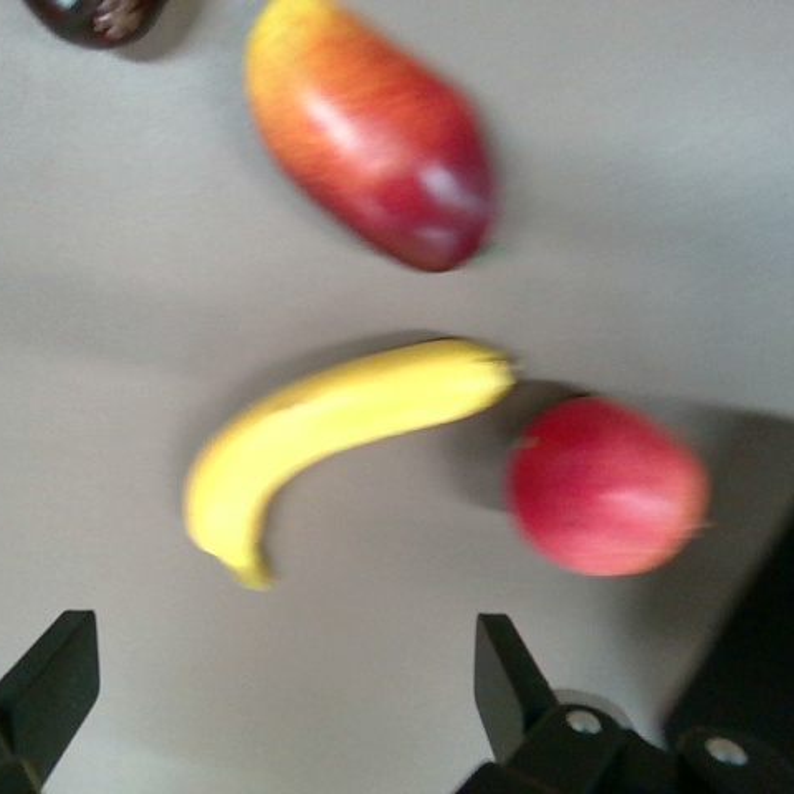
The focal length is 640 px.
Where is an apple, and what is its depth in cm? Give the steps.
Location: (609, 492)
Edge pixels: (560, 564), (648, 418)
Apparent size = sqrt((648 - 560)^2 + (564 - 418)^2) = 170 px
Actual size ≈ 7.5 cm
Depth = focal length * actual size / apparent size = 640 * 7.5 / 170 = 28.2 cm
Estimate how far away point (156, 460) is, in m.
0.355
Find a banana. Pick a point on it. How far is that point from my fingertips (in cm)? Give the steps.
Where the fingertips would meet: at (285, 646), depth ≈ 16.4 cm
Banana: at (437, 381), depth ≈ 28.4 cm
Forward = object depth - fingertip depth = 28.4 - 16.4 = 12.0 cm
Right of the fingertips ≈ 6.0 cm
Down from the fingertips ≈ -7.2 cm
Straight-line distance = sqrt(forward^2 + right^2 + down^2) = sqrt(12.0^2 + 6.0^2 + (-7.2)^2) = 15.2 cm
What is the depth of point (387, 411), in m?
0.289
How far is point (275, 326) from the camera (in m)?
0.318
